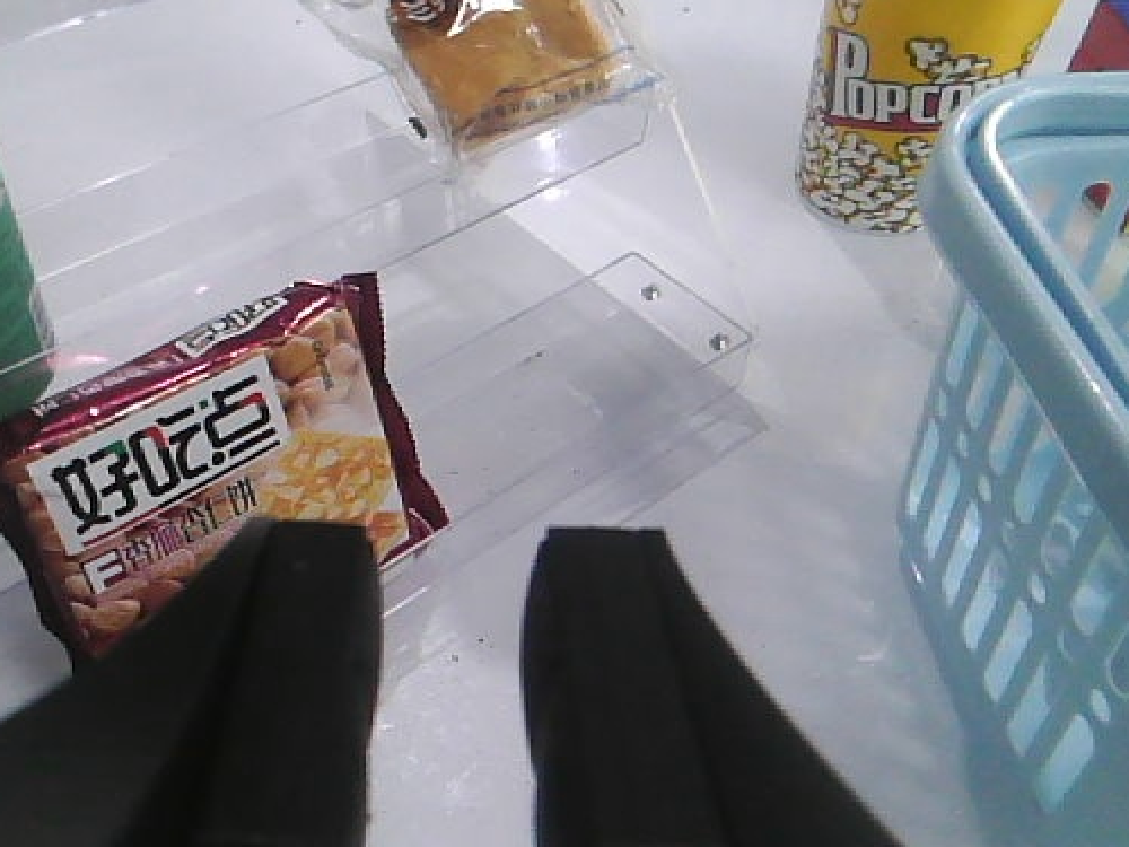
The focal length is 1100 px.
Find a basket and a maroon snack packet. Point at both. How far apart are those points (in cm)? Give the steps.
Basket: pixel (1042, 486), depth ~ 32.8 cm
Maroon snack packet: pixel (265, 412), depth ~ 36.8 cm
Offset in the image plane ~ 23.7 cm
Depth offset = 36.8 - 32.8 = 4.0 cm
Distance = sqrt(offset in the image plane**2 + depth offset**2) = sqrt(23.7**2 + 4.0**2) = 24.0 cm
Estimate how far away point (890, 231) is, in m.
0.601
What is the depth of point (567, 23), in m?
0.441
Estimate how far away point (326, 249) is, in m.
0.593
